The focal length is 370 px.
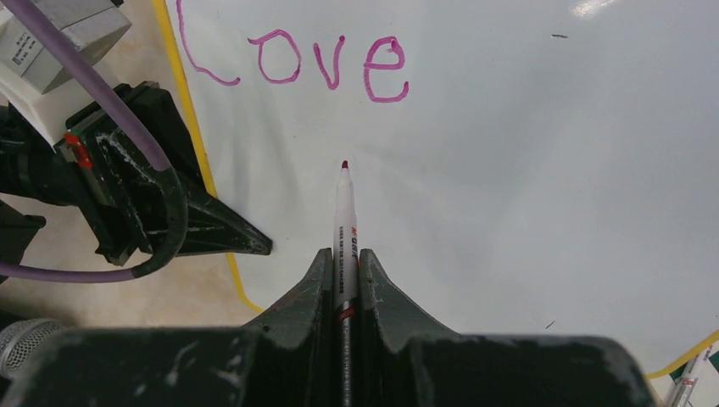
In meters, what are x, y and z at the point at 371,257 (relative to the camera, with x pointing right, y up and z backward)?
(0.004, -0.017, -0.124)

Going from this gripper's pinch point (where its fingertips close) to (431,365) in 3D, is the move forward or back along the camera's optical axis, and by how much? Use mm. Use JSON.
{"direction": "back", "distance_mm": 118}

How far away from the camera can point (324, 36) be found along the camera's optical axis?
166 mm

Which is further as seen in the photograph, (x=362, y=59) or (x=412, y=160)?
(x=412, y=160)

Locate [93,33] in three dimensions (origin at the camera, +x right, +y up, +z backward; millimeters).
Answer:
(-122, 79, -165)

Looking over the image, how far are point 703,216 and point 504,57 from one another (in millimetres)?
144

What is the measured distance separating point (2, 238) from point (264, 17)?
0.227 meters

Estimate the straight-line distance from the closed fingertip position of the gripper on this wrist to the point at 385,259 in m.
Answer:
0.107

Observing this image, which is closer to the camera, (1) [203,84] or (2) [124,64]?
(1) [203,84]

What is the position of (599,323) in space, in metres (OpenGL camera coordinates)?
(0.173, -0.085, -0.262)

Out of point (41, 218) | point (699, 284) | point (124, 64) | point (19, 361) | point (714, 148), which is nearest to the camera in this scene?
point (714, 148)

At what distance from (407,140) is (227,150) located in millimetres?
106

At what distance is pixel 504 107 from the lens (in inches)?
6.83

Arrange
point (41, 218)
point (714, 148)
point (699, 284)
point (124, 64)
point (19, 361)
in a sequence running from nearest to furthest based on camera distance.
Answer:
point (714, 148), point (699, 284), point (41, 218), point (19, 361), point (124, 64)

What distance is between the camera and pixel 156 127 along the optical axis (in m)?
0.219

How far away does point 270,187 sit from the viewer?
0.230 metres

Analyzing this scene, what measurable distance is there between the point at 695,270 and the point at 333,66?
24.3 centimetres

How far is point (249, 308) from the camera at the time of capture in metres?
0.343

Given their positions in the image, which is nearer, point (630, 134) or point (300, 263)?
point (630, 134)

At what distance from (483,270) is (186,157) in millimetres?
209

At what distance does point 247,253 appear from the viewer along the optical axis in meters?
0.259

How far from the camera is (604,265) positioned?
0.226 m

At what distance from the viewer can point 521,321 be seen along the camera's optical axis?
0.273 metres

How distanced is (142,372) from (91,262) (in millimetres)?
404

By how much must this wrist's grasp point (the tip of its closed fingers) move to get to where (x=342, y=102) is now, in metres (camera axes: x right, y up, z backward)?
(-0.004, 0.073, -0.037)

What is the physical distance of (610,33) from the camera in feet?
0.482

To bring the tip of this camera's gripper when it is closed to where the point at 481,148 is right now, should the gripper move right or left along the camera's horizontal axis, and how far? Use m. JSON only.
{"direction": "right", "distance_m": 0.067}
